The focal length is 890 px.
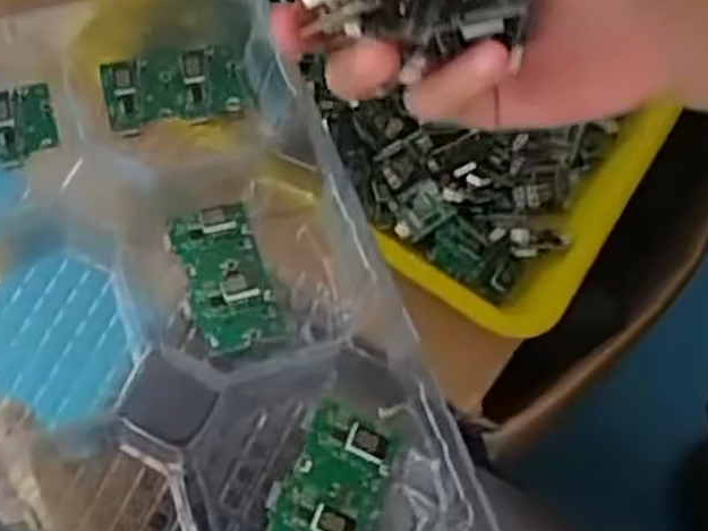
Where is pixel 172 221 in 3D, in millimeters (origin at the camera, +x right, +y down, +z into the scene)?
(-69, -17, 333)

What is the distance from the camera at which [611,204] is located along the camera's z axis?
0.53 metres

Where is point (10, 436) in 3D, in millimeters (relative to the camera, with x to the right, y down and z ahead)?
(-118, 60, 297)

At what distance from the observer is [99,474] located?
29.8 cm

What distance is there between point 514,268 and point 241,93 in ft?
0.73

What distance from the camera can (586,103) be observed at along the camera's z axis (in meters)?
0.33

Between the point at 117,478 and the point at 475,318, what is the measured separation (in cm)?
25.6

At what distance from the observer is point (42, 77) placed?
33.9 centimetres

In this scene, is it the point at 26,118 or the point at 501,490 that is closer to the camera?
the point at 26,118

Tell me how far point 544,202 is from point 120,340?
0.30 m

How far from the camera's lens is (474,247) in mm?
511

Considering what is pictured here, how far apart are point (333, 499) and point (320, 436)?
2.1cm

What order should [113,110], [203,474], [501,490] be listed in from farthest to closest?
[501,490] → [113,110] → [203,474]

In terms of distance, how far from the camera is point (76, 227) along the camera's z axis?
325 mm

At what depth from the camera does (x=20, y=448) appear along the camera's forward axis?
0.30 meters

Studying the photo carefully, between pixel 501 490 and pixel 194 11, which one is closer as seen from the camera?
pixel 194 11

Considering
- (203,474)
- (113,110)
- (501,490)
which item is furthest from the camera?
(501,490)

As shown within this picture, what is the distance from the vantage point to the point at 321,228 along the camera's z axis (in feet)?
1.12

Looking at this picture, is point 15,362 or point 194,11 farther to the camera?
point 194,11

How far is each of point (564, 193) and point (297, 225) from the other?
243 mm

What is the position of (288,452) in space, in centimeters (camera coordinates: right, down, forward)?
(-2.4, 6.3, 31.0)

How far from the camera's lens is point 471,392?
0.52m

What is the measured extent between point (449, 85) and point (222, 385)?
0.13 metres
